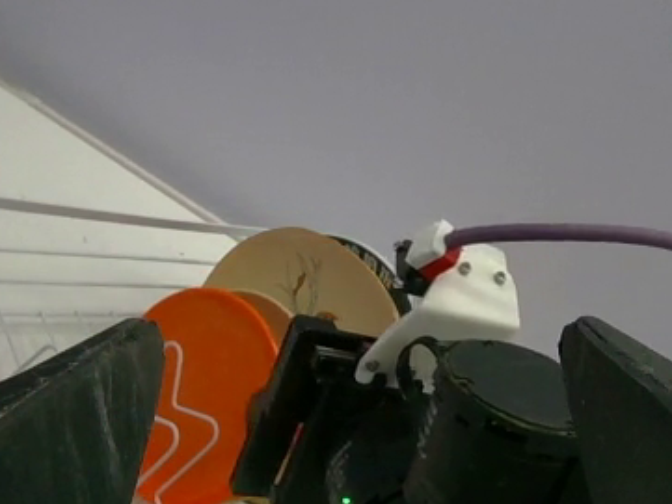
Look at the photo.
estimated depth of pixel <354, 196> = 811 mm.
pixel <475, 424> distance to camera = 228 mm.
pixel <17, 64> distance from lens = 763 mm.
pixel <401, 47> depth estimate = 716 mm.
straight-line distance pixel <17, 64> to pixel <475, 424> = 694 mm.
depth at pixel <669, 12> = 670 mm.
